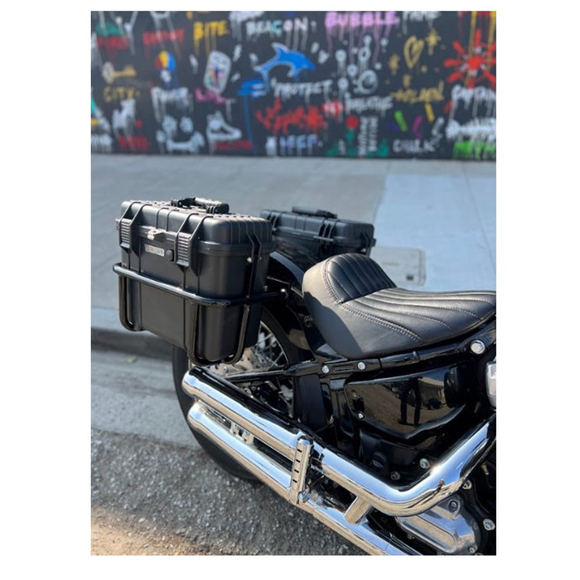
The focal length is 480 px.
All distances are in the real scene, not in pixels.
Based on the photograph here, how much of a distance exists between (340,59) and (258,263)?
7.71 meters

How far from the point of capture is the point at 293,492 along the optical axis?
1604 millimetres

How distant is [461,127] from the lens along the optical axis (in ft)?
26.8

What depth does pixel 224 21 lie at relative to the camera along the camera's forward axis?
8547mm

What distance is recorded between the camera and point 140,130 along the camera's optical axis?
9766 millimetres

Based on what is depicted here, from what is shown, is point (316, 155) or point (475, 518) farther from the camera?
point (316, 155)

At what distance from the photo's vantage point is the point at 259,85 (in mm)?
8820

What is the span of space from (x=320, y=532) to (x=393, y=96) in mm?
7827

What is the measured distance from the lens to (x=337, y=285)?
1.63m

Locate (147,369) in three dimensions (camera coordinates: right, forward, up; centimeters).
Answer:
(-93, 317, -52)

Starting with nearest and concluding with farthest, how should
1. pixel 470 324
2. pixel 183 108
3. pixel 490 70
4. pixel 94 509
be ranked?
pixel 470 324 < pixel 94 509 < pixel 490 70 < pixel 183 108

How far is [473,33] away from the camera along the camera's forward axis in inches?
300

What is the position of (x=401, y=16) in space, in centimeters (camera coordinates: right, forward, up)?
(178, 769, 437)

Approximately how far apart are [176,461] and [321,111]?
7.58 metres

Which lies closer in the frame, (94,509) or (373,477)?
(373,477)

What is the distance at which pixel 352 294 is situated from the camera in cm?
162

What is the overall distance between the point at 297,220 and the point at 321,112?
700cm

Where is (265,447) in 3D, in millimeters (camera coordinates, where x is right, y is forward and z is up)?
(-92, 1807, -588)

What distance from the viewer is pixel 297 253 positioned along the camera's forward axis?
6.68 ft

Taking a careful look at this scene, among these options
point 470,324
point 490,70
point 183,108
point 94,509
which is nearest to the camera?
point 470,324

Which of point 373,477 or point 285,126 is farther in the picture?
point 285,126

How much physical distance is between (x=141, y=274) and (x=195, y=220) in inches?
14.0

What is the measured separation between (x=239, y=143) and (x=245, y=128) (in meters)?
0.32
